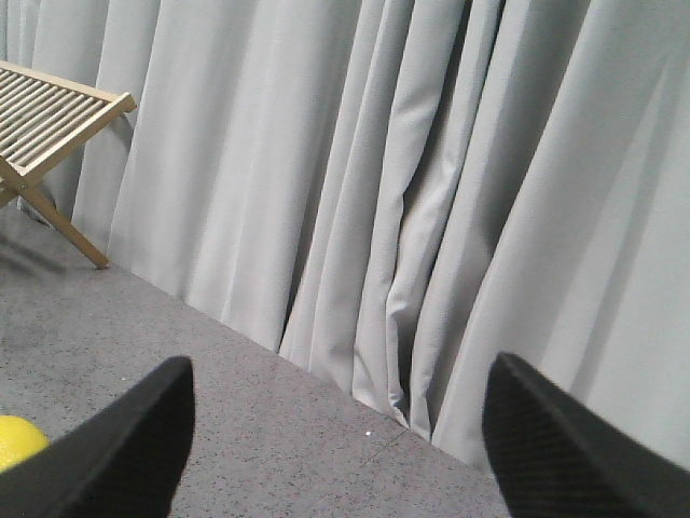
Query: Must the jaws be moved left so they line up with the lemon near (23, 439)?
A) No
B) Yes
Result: B) Yes
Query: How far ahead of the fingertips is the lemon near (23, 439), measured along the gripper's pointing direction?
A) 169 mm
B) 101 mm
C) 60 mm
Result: A) 169 mm
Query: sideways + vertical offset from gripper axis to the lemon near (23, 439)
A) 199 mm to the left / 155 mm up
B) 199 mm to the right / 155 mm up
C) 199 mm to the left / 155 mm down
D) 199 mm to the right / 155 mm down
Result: C) 199 mm to the left / 155 mm down
